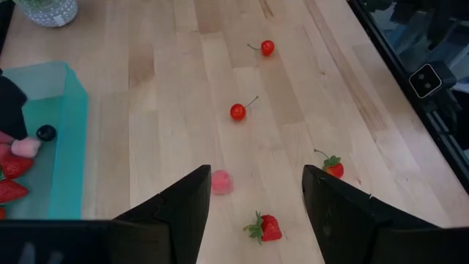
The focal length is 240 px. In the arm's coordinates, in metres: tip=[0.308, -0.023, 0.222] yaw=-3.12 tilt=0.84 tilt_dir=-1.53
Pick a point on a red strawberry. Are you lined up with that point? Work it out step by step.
Red strawberry: pixel (15, 164)
Where the gripper would land if lowered straight down: (249, 232)
Gap right in the image ≈ -0.329 m
Gap up in the image ≈ 0.086 m
Image right, in the arm's axes = (cos(yaw), sin(yaw)) = (cos(-3.12), sin(-3.12)) = (-1.000, -0.022)
Image up, in the arm's axes = (-sin(yaw), cos(yaw)) = (0.022, -1.000)
Move = gap right × image right + gap up × image up = -0.329 × (-1.000, -0.022) + 0.086 × (0.022, -1.000) = (0.331, -0.079) m
Target = tip + move = (0.308, -0.023) + (0.331, -0.079) = (0.639, -0.102) m
Distance to move = √(0.331² + (-0.079)²) = 0.340 m
Lined up (within 0.02 m)? 0.340 ≥ 0.02, so no
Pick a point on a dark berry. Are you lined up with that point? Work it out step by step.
Dark berry: pixel (46, 133)
Where the gripper would land if lowered straight down: (249, 232)
Gap right in the image ≈ -0.308 m
Gap up in the image ≈ 0.139 m
Image right, in the arm's axes = (cos(yaw), sin(yaw)) = (cos(-3.12), sin(-3.12)) = (-1.000, -0.022)
Image up, in the arm's axes = (-sin(yaw), cos(yaw)) = (0.022, -1.000)
Move = gap right × image right + gap up × image up = -0.308 × (-1.000, -0.022) + 0.139 × (0.022, -1.000) = (0.311, -0.132) m
Target = tip + move = (0.308, -0.023) + (0.311, -0.132) = (0.619, -0.155) m
Distance to move = √(0.311² + (-0.132)²) = 0.338 m
Lined up (within 0.02 m)? 0.338 ≥ 0.02, so no
